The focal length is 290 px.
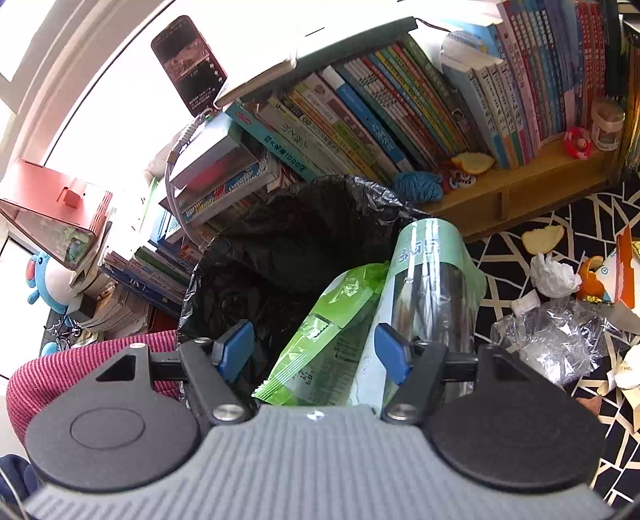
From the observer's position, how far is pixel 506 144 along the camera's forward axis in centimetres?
29.9

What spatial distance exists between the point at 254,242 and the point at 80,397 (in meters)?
0.301

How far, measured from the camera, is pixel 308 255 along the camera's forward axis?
349 millimetres

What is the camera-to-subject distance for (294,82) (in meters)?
0.287

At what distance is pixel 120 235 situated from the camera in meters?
0.402

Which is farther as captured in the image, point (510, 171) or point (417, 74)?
point (510, 171)

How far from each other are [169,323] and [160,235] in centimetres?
19.1

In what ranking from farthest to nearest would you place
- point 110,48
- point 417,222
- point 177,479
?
point 110,48 > point 417,222 > point 177,479

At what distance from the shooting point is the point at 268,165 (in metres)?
0.329

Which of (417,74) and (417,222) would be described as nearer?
(417,222)

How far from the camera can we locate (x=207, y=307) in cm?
31.9

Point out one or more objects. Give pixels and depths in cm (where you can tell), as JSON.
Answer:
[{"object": "wooden shelf", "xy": [520, 192], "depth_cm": 34.4}, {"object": "tissue", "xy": [553, 275], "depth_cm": 26.5}, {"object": "bright green wrapper", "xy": [331, 320]}, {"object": "black bin bag", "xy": [300, 239], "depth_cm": 33.8}, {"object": "phone", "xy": [187, 64], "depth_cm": 32.9}]

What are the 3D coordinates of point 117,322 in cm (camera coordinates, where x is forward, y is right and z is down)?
(45.5, -37.1, 12.7)

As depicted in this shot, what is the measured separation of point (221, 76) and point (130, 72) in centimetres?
22.1

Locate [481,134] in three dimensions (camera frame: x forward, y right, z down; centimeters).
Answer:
(32.0, 21.3, -15.5)

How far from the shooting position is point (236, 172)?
35.2 centimetres

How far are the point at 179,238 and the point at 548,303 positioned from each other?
496 millimetres

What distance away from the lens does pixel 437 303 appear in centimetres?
16.0
